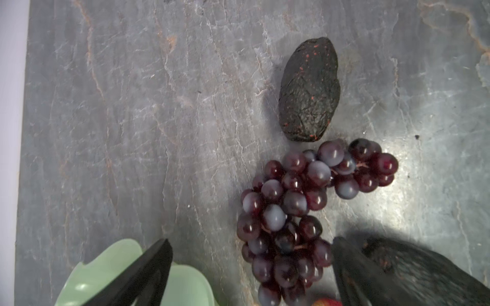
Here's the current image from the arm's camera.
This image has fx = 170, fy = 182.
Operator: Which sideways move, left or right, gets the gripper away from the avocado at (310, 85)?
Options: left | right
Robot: left
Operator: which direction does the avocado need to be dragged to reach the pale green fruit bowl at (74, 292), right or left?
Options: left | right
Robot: left
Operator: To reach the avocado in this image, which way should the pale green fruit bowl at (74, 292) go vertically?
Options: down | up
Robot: up
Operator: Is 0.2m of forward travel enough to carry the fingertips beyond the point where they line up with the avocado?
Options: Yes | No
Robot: Yes
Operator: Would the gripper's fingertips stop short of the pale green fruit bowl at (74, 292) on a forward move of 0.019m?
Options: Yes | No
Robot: Yes
